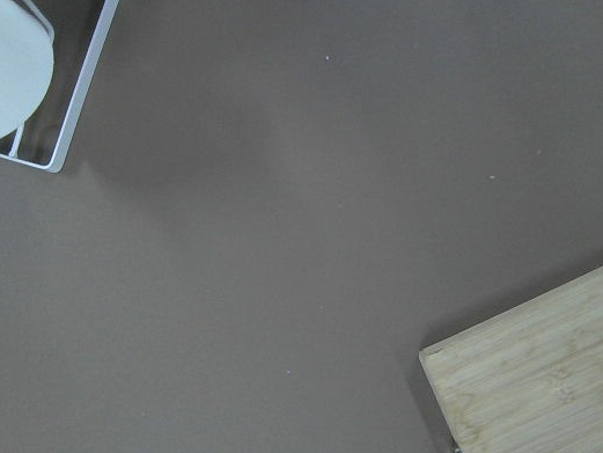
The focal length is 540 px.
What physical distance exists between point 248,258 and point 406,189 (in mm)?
114

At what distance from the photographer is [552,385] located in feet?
1.069

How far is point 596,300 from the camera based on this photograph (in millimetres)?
333

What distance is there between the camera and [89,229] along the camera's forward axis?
35.1cm

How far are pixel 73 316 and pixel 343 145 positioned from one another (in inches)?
8.08

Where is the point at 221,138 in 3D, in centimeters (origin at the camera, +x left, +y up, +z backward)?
(5.2, 5.8, -35.7)

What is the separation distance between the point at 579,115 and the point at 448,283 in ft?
0.477

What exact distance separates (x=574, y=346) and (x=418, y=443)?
4.51 inches

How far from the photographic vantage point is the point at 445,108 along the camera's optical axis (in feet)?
1.179

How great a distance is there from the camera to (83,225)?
1.152 ft

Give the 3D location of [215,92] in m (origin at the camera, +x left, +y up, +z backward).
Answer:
(0.057, 0.089, -0.360)

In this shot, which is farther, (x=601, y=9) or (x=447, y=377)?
(x=601, y=9)

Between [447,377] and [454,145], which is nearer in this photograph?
[447,377]

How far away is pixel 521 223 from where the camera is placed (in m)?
0.352

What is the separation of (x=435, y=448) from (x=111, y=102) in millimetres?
306

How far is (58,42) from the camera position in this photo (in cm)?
35.7

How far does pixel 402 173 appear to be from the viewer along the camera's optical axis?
0.355 m

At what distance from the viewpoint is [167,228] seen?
35.1 centimetres

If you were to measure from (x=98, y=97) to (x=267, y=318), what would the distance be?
182mm

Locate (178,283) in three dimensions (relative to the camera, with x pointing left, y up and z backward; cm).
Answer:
(7.9, -3.6, -34.8)

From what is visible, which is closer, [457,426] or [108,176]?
[457,426]
